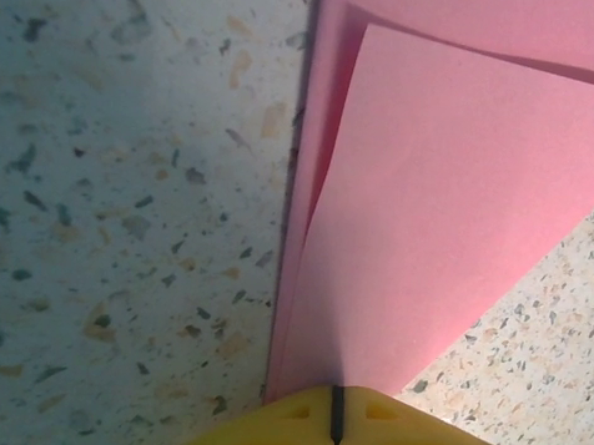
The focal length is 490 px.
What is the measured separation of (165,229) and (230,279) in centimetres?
1.3

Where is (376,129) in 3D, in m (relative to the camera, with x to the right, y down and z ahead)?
(0.013, -0.015, 0.077)

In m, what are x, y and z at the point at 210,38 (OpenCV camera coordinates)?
(-0.011, -0.023, 0.062)

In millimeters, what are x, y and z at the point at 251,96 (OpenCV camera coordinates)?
(-6, -17, 66)

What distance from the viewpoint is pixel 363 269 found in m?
0.09

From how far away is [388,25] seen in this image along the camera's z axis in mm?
72

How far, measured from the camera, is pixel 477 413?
11.7 centimetres

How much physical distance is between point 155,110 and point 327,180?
2.7cm

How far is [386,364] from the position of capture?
9.6 centimetres

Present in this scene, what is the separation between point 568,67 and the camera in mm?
90

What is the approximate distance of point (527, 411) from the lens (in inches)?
5.05

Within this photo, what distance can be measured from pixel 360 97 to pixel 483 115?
0.03m

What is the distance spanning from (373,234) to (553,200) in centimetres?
4.5

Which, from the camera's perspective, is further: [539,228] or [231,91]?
[539,228]

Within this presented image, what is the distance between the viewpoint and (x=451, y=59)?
7.8 centimetres

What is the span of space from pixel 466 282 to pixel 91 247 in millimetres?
70

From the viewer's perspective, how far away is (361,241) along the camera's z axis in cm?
8.3

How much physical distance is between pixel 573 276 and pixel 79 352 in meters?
0.11

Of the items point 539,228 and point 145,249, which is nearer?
point 145,249

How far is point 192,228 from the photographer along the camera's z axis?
6.9cm
